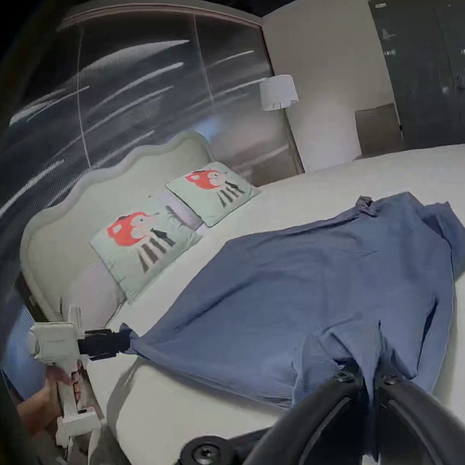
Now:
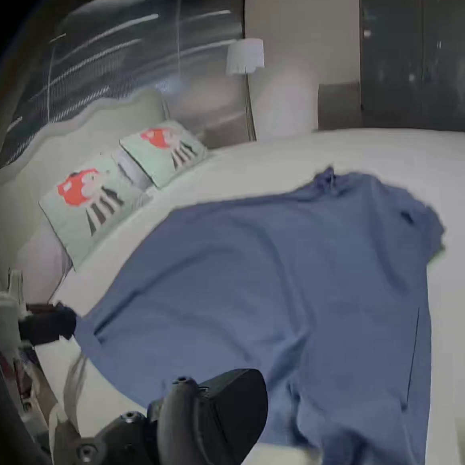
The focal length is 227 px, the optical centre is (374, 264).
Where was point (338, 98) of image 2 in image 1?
[377, 121]
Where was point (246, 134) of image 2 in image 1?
[293, 167]
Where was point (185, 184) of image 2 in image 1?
[234, 221]
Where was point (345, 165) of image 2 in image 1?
[384, 189]
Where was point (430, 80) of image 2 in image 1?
[463, 90]
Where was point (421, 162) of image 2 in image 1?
[462, 181]
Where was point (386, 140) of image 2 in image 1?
[426, 160]
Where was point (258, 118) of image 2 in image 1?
[303, 150]
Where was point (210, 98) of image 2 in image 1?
[252, 136]
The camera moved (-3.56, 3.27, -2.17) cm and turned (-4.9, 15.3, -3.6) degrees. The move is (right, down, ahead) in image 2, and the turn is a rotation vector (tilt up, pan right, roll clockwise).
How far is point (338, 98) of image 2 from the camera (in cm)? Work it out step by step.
In image 1: (377, 121)
Lens distortion: too large to triangulate
Depth ≈ 161.7 cm
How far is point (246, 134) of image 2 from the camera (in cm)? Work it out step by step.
In image 1: (293, 167)
Lens distortion: too large to triangulate
Depth ≈ 214.3 cm
